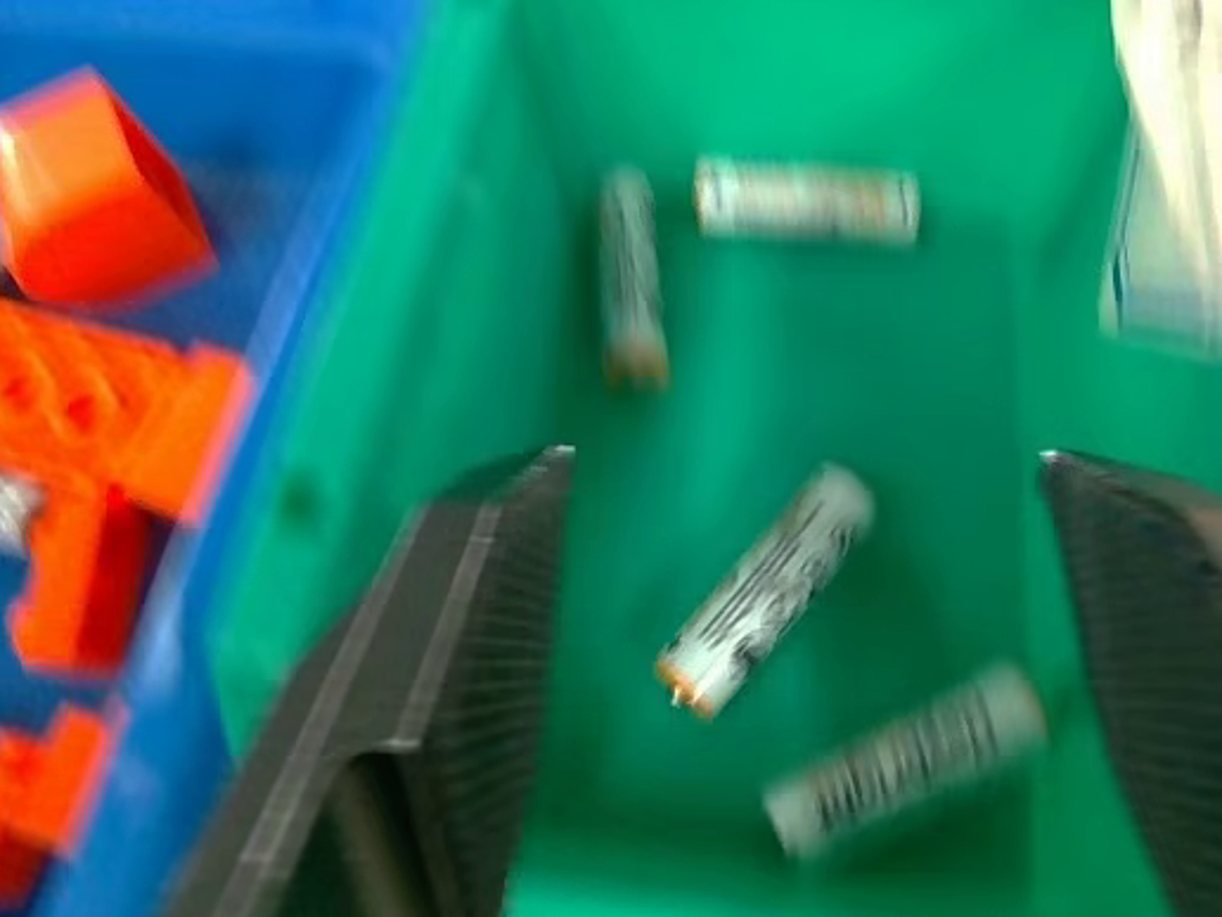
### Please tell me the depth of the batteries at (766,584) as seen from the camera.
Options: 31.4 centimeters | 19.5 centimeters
19.5 centimeters

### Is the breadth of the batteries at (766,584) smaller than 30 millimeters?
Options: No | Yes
Yes

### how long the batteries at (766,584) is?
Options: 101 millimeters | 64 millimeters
64 millimeters

